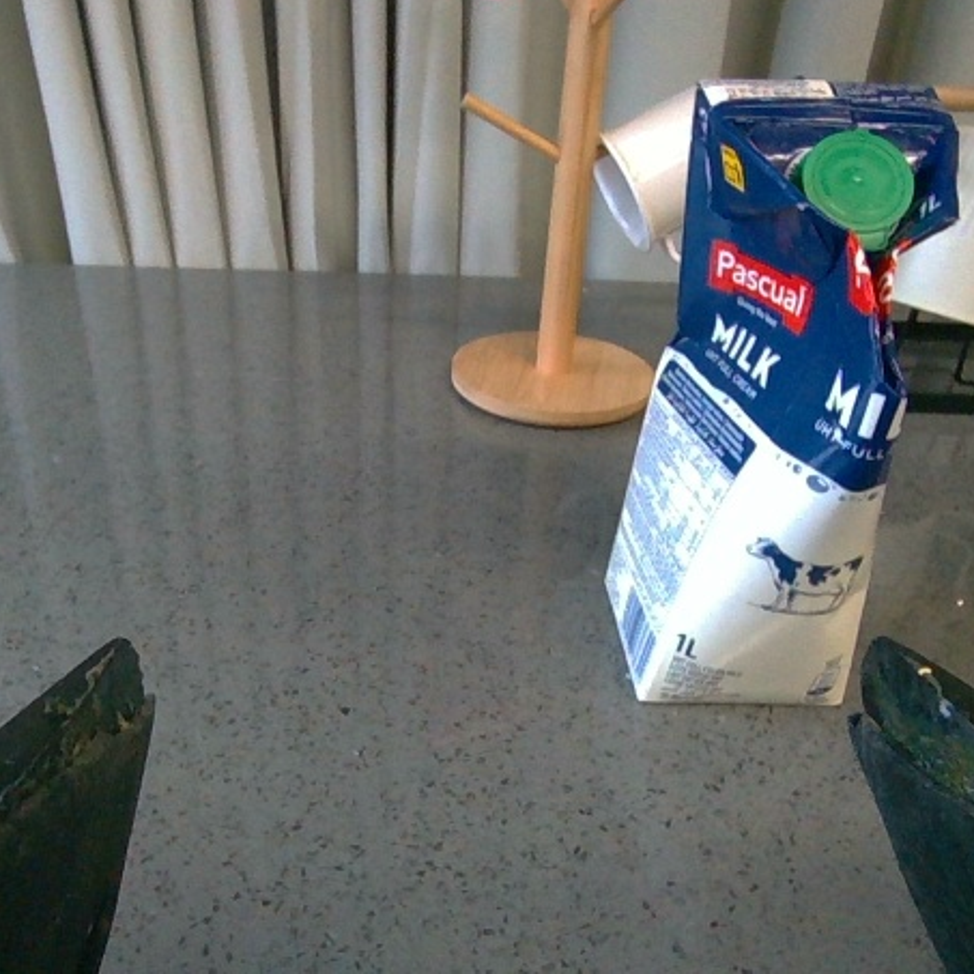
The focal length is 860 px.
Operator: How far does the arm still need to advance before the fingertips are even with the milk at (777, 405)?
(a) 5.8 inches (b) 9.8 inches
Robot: a
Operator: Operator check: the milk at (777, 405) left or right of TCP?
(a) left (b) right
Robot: b
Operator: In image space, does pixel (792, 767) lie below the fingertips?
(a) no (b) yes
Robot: b
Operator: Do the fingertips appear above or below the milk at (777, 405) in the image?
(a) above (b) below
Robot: b
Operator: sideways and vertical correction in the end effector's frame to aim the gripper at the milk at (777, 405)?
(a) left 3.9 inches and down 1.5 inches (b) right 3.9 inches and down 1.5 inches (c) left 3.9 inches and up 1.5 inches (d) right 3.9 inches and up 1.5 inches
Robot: b
